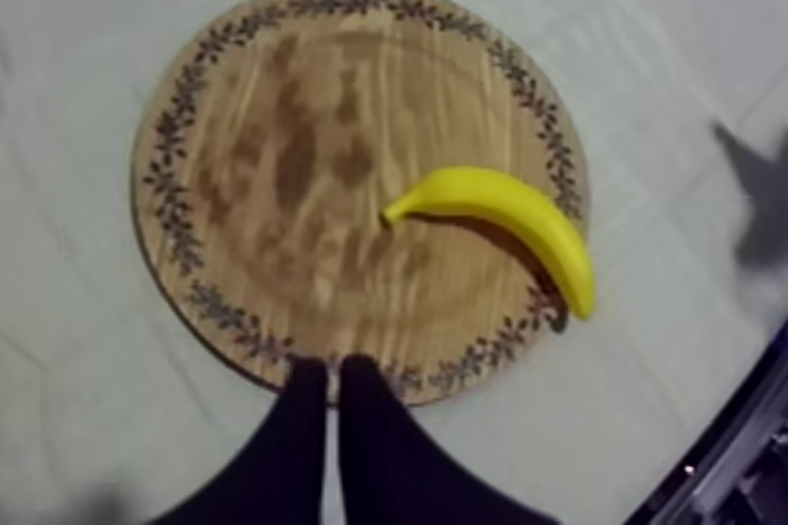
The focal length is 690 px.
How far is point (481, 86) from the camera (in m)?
0.452
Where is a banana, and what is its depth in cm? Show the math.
Pixel: (460, 190)
Endpoints: (417, 184), (589, 268)
Span in pixels = sqrt((589 - 417)^2 + (268 - 184)^2) = 191 px
True span ≈ 11.9 cm
Distance from the camera = focal length * true span / span in pixels = 690 * 11.9 / 191 = 43.0 cm
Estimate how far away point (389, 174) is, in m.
0.430
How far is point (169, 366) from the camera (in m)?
0.393
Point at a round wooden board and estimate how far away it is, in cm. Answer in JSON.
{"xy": [348, 86], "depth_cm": 44.4}
